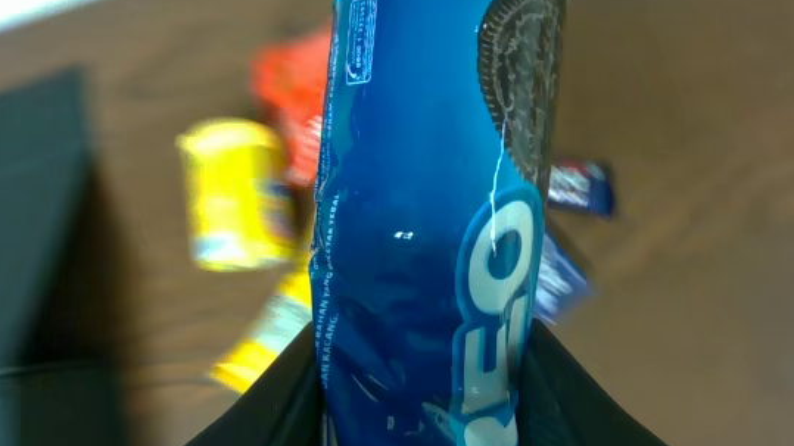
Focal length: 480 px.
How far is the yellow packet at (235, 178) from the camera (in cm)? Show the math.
Real span ≈ 9.8 cm
Edge pixels: (226, 119), (249, 268)
Span in the image = √((249 - 226)² + (268 - 119)²) = 151 px
Depth = focal length · real span / span in the image = 480 · 9.8 / 151 = 31.2 cm
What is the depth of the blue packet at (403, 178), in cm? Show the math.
Real span ≈ 3.8 cm
Edge pixels: (320, 170), (546, 193)
Span in the image = √((546 - 320)² + (193 - 170)²) = 227 px
Depth = focal length · real span / span in the image = 480 · 3.8 / 227 = 8.0 cm
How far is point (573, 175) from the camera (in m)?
0.32
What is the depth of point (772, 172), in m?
0.31
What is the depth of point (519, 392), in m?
0.08
